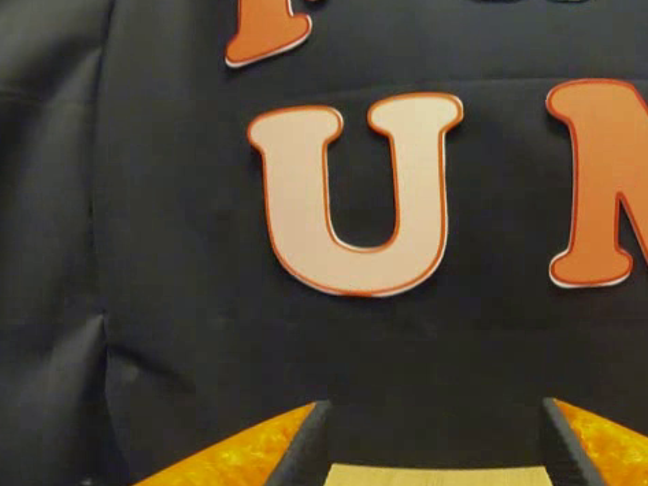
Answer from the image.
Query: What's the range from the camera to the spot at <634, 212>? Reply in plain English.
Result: The picture puts the spot at <634, 212> at a depth of 43.0 cm.
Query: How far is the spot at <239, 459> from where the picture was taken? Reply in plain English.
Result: The distance between the lens and the spot at <239, 459> is 11.6 cm.
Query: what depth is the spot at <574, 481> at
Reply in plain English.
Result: Measured from the camera, the spot at <574, 481> is 9.2 cm away.
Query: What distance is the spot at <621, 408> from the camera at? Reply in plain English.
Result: From where the picture was taken, the spot at <621, 408> is about 46.8 cm away.
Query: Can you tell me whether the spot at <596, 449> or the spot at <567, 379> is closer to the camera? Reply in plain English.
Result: Of the spot at <596, 449> and the spot at <567, 379>, the one in front from the camera's view is the spot at <596, 449>.
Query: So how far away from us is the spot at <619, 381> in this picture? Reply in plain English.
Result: The picture puts the spot at <619, 381> at a depth of 46.6 cm.
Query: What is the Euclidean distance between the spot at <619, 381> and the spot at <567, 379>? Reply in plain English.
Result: Taking depth into account, the spot at <619, 381> and the spot at <567, 379> are 7.5 cm apart.
